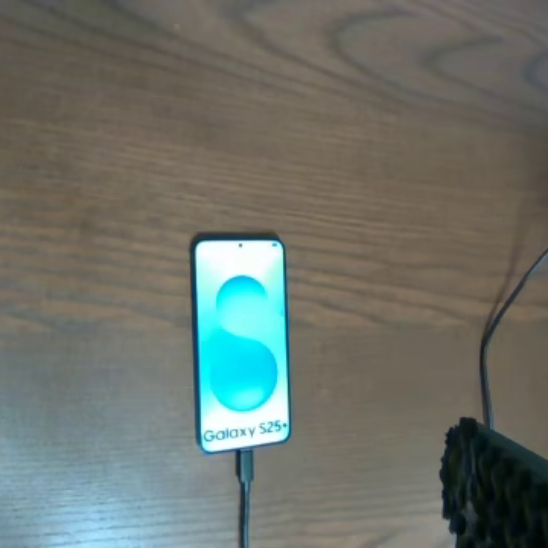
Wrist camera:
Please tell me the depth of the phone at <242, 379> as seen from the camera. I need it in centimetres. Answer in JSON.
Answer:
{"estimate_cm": 37.1}
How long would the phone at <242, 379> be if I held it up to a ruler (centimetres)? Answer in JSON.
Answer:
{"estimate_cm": 15.9}
